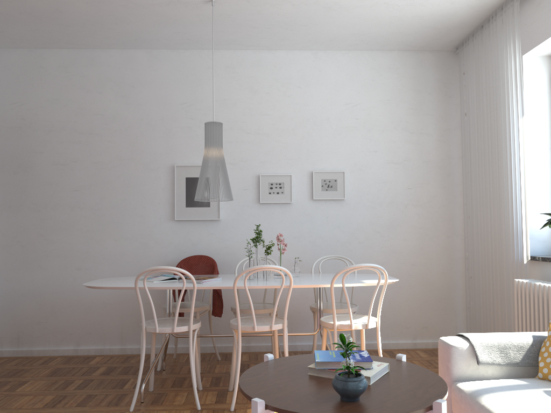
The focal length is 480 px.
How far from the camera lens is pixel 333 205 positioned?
4621 mm

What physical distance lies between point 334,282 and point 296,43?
240 cm

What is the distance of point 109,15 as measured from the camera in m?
3.90

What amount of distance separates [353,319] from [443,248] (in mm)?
1763

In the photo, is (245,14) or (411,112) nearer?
(245,14)

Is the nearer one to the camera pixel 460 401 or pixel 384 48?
pixel 460 401

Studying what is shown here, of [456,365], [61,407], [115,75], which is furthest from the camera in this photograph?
[115,75]

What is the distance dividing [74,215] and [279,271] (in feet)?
8.04

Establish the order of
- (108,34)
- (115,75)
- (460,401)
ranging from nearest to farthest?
(460,401), (108,34), (115,75)

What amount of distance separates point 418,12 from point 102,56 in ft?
9.56

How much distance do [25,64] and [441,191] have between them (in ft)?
13.7

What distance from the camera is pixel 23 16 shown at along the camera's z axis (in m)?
3.89

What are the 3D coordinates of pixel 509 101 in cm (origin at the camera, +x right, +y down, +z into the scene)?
(180, -87, 366)

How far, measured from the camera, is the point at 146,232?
14.9 feet

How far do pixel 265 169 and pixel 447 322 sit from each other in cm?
231

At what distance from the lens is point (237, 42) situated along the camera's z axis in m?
4.47

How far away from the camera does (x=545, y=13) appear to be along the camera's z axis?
3.33m

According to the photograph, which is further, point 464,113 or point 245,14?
point 464,113

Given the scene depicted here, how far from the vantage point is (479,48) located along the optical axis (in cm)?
414

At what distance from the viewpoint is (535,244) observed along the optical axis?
356 centimetres

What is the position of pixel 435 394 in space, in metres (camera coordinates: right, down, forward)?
(0.44, 0.49, 1.30)

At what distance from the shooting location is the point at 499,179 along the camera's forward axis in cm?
381

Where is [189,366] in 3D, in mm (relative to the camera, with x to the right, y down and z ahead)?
(-730, 1283, 4035)
